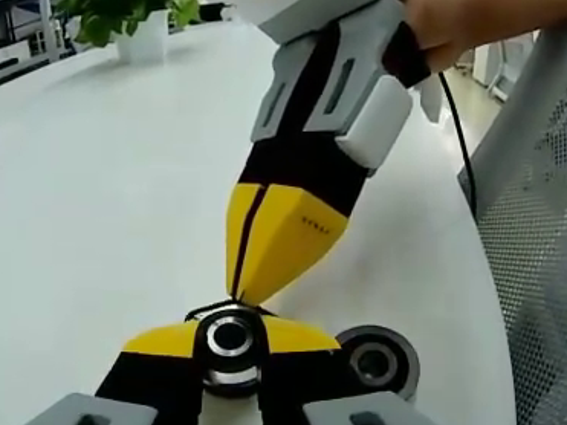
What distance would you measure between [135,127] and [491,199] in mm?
373

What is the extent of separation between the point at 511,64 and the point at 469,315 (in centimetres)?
424.4

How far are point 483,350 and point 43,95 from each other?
2.590 feet

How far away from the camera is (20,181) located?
0.25 m

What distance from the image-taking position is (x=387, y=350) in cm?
11.8

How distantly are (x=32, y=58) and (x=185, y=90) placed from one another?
2203mm

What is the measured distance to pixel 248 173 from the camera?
0.469 feet

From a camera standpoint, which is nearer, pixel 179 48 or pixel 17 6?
pixel 179 48

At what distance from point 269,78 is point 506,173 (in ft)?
1.32

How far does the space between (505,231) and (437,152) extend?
12.5 centimetres

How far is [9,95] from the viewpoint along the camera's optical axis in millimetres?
566

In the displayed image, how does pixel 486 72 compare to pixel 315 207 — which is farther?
pixel 486 72

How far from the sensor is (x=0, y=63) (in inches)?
58.06

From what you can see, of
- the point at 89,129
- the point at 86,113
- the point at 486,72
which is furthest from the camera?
the point at 486,72

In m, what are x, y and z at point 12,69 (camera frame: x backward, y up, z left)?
(-1.484, 0.946, 1.860)

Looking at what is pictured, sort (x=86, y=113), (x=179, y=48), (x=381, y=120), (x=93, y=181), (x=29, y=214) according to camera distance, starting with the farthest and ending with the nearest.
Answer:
(x=179, y=48), (x=86, y=113), (x=93, y=181), (x=29, y=214), (x=381, y=120)

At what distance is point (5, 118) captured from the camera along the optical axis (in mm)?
416

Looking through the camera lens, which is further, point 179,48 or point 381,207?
point 179,48

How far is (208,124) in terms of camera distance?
342 mm

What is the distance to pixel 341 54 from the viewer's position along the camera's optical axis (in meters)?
0.12

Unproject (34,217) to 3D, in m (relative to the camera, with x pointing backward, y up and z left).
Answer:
(-0.203, -0.011, 0.197)

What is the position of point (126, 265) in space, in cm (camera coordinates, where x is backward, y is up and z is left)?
(-17.6, -3.4, 9.3)

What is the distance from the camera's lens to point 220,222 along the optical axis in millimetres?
212
